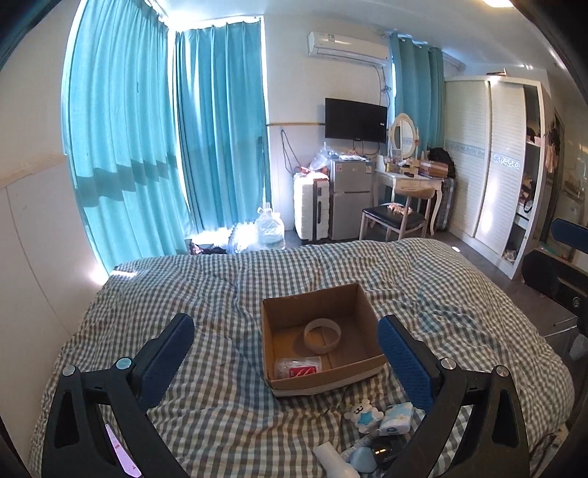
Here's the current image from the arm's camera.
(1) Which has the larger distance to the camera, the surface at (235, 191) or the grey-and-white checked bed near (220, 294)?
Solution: the surface at (235, 191)
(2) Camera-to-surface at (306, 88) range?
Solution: 186.8 cm
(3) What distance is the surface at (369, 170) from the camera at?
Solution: 202.5 cm
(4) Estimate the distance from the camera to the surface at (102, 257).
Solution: 83.4 cm
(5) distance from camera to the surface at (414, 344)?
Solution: 7.9 cm
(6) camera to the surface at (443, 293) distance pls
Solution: 52.4 cm
